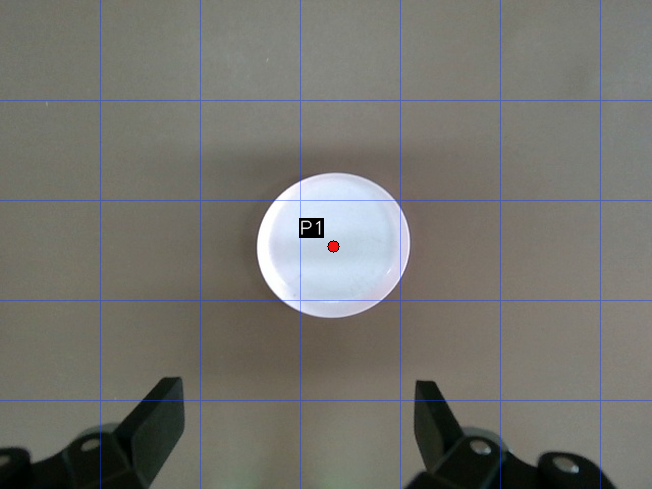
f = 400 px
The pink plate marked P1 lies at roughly 49.0 cm from the camera.
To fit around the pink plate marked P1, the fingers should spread 18.5 cm.
